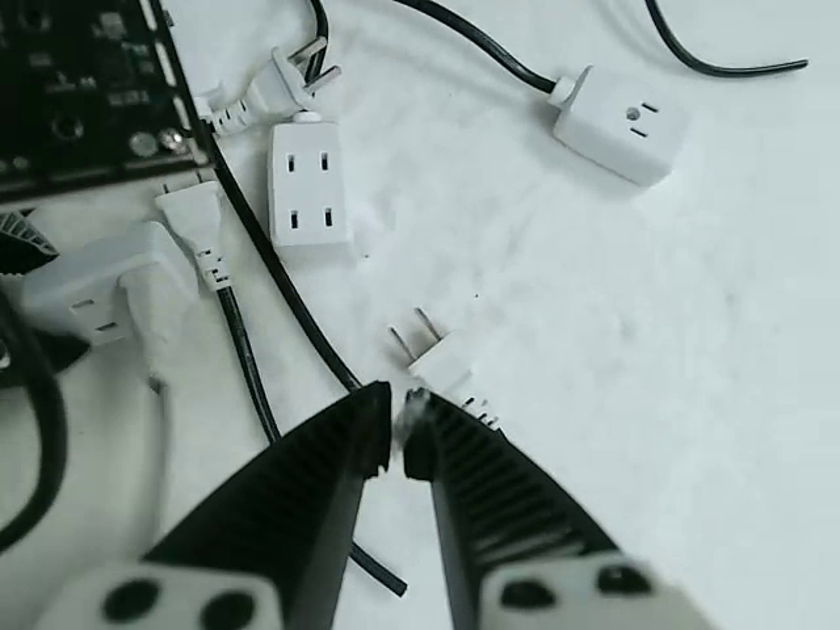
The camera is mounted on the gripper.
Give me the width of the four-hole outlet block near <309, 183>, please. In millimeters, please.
Looks like 27mm.

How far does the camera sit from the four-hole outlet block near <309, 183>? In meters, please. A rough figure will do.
About 0.21m from the camera.

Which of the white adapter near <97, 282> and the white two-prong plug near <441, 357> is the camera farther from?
The white two-prong plug is further away.

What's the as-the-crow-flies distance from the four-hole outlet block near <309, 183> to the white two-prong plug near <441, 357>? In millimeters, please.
Straight line: 79mm.

